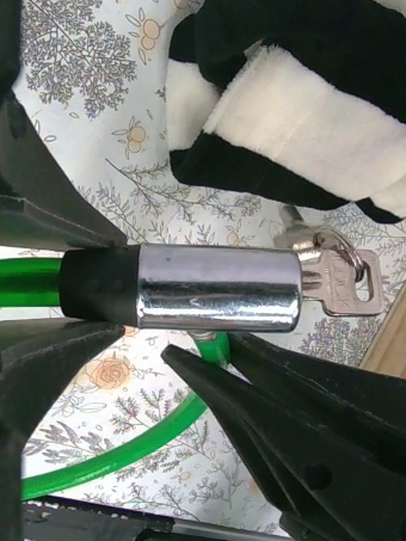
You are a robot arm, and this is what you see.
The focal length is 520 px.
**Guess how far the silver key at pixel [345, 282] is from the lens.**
5.3 in

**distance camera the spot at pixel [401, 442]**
5.8 in

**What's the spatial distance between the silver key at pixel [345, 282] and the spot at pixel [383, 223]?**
12.3 in

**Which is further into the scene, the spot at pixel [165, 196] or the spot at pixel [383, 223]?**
The spot at pixel [383, 223]

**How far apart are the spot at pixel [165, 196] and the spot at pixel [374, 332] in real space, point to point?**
10.3 in

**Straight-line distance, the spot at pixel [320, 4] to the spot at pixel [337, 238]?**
7.3 in

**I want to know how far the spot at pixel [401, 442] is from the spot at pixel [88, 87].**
9.9 in

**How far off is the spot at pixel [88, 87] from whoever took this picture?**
11.8 in

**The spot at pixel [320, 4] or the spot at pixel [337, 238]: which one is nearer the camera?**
The spot at pixel [337, 238]

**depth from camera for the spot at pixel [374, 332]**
19.3 in

